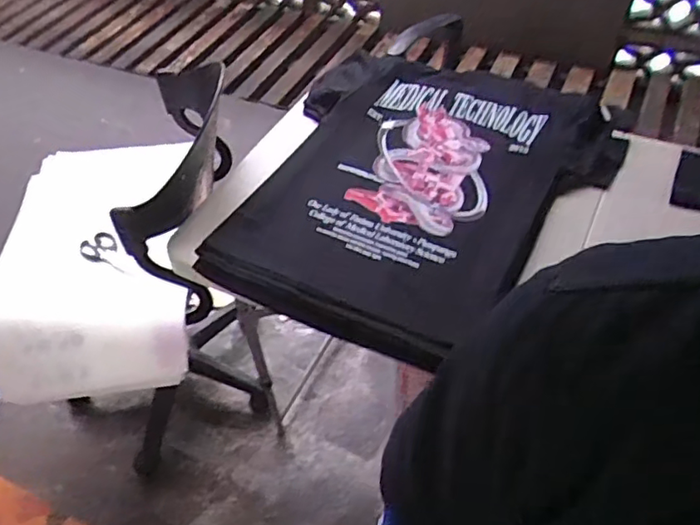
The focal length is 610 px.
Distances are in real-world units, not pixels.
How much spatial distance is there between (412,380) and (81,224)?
1.05m

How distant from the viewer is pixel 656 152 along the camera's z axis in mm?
1074

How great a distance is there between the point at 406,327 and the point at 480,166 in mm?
367

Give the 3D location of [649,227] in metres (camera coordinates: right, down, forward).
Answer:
(0.508, -0.060, 1.029)

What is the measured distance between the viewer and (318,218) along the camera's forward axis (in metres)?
1.03

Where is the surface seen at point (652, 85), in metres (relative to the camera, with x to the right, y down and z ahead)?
(1.268, -0.741, 2.549)

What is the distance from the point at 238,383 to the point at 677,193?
1.15 meters

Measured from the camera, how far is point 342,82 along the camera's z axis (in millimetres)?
1197

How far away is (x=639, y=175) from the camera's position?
1.06 meters

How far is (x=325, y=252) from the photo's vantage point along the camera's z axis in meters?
0.96

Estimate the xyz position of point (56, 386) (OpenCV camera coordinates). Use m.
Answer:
(-0.554, 0.234, 1.145)

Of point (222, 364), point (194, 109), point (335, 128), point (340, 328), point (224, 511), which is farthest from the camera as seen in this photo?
point (222, 364)

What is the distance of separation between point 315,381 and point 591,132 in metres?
1.01

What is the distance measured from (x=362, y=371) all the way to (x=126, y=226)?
924 mm

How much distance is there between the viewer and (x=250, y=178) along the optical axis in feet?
3.86

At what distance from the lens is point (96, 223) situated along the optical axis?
5.261ft

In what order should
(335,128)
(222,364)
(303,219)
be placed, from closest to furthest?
(303,219)
(335,128)
(222,364)

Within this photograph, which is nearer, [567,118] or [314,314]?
[314,314]

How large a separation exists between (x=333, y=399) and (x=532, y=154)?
3.021ft

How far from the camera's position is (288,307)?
0.91 metres

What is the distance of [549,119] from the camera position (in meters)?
1.11

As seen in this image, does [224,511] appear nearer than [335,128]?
No

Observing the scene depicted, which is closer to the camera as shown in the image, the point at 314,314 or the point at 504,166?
the point at 314,314
